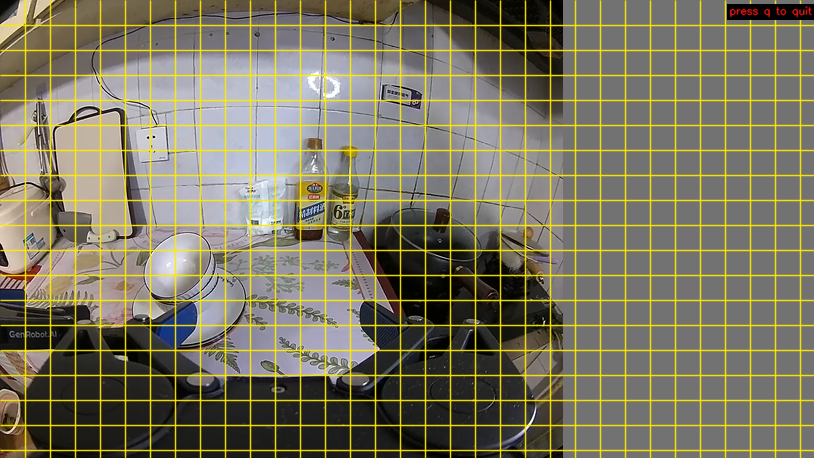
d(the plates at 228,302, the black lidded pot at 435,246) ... 516 millimetres
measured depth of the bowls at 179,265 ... 416 millimetres
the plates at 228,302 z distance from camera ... 452 millimetres
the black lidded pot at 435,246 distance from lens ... 585 millimetres
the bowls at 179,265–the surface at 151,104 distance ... 435 millimetres
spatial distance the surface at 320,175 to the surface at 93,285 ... 610 millimetres
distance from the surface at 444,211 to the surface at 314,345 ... 426 millimetres
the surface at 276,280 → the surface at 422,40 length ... 724 millimetres
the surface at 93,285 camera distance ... 504 millimetres
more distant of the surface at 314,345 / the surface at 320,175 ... the surface at 320,175
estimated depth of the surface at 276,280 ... 557 millimetres
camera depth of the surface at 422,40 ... 445 millimetres
